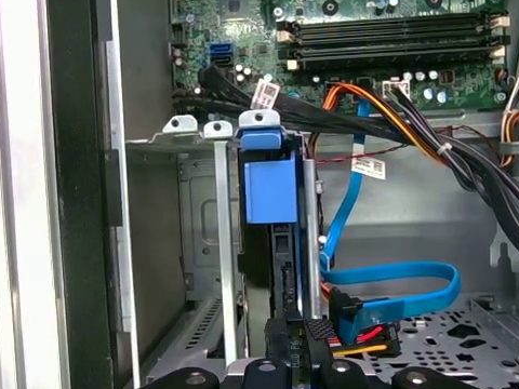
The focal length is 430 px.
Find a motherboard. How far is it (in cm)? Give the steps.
Position in the image: (306, 0)
Endpoints: (171, 9), (504, 9)
Span in the image = 504 - 171 = 333 px
True span ≈ 24.7 cm
Distance = focal length * true span / span in the image = 430 * 24.7 / 333 = 31.9 cm
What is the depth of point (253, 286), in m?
0.191
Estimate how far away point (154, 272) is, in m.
0.260
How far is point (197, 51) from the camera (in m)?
0.327
